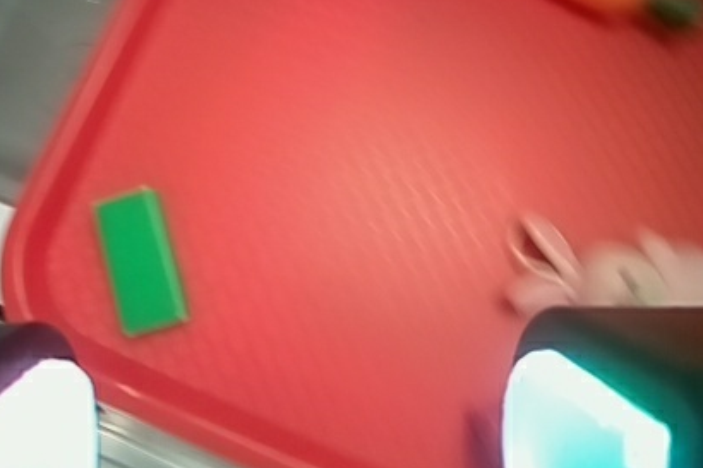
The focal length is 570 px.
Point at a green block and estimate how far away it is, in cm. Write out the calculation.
Location: (138, 247)
Opposite edges: (123, 195), (157, 330)
Size in pixels = sqrt((157 - 123)^2 + (330 - 195)^2) = 139 px
Physical size: about 6.3 cm
Depth = focal length * physical size / size in pixels = 570 * 6.3 / 139 = 25.8 cm
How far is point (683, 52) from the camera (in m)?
0.285
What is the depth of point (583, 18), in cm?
29.0
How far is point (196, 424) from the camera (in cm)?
23.6
